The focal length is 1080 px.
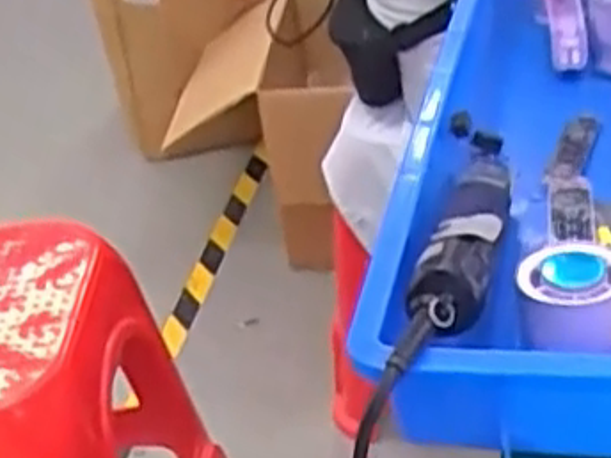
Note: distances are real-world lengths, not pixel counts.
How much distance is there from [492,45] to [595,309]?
1.558 feet

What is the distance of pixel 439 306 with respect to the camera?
49.5cm

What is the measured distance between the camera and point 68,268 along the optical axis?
122.6 cm

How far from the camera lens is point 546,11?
88.4 centimetres

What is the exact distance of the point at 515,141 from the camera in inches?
37.71

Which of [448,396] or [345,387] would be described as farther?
[345,387]

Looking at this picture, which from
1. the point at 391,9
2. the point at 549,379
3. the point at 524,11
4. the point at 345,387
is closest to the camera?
the point at 549,379

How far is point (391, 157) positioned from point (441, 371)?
923mm

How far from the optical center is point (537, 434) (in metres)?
0.498

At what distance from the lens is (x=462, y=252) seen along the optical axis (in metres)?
0.522

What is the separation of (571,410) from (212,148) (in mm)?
2231

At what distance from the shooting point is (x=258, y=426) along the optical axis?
6.415ft

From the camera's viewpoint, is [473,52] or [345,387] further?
[345,387]

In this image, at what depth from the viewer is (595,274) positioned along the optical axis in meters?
0.508

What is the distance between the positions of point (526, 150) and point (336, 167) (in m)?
0.556

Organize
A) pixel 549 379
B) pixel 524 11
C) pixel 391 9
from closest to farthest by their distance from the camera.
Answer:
pixel 549 379 < pixel 524 11 < pixel 391 9

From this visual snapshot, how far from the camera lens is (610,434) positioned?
0.488 meters

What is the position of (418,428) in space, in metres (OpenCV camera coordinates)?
(0.054, 0.096, 0.514)

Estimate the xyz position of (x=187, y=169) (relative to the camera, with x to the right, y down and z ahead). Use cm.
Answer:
(-30.5, -15.7, 293.3)

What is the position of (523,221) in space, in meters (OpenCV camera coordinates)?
(0.141, -0.005, 0.689)

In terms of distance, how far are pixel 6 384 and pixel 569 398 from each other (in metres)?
0.700

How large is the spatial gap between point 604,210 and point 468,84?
14.15 inches
